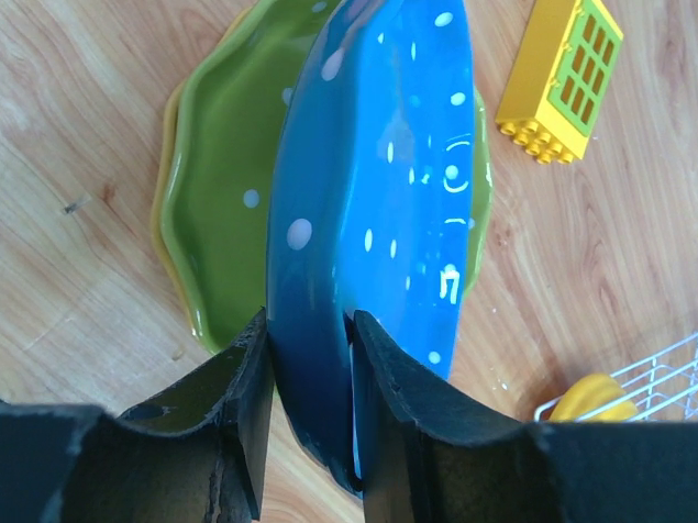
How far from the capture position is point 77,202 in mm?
187

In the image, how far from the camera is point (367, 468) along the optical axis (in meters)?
0.102

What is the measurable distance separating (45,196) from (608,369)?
1.679 ft

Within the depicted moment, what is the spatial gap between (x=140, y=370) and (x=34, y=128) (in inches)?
4.40

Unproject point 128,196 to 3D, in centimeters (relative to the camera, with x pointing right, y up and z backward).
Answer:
(-9.5, 2.8, -19.8)

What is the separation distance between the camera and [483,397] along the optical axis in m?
0.373

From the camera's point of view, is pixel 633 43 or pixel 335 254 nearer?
pixel 335 254

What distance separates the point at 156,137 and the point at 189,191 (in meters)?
0.045

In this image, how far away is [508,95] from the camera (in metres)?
0.326

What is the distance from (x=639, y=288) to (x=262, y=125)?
0.461 metres

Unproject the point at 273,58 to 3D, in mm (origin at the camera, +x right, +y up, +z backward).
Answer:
(-31, 83, -193)

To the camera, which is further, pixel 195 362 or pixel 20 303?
pixel 195 362

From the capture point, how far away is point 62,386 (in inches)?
7.62

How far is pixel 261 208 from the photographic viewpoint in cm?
20.1

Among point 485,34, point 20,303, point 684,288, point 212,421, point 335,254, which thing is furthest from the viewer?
point 684,288

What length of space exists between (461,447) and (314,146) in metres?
0.086

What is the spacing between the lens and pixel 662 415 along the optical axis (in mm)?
590

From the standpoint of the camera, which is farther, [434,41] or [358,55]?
[434,41]

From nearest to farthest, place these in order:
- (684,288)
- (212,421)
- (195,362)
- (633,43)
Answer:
(212,421)
(195,362)
(633,43)
(684,288)

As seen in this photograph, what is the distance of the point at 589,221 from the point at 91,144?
392 mm

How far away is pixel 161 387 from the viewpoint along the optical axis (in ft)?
0.719

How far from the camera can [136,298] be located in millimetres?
207

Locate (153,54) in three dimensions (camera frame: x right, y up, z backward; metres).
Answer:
(-0.083, 0.088, -0.195)
